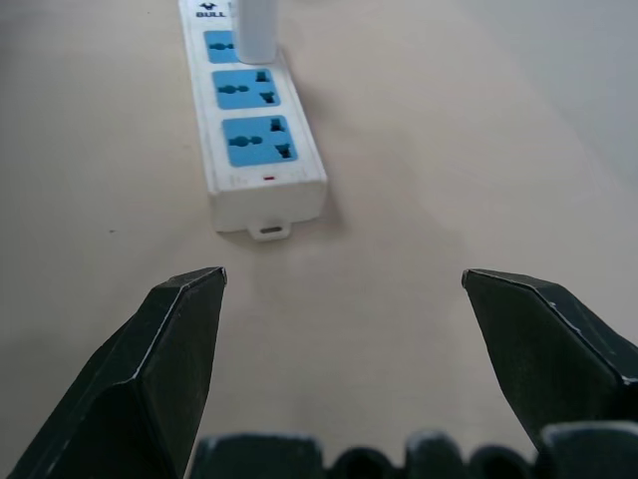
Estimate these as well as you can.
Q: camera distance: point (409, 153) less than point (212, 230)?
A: Nope
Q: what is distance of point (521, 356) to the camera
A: 3.1 in
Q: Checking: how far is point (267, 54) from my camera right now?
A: 9.6 in
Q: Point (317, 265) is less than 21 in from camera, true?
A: Yep
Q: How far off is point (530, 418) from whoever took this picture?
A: 3.0 in
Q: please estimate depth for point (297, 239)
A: 8.8 in
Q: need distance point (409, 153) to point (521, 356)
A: 8.6 in
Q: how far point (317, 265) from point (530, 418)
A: 5.8 in
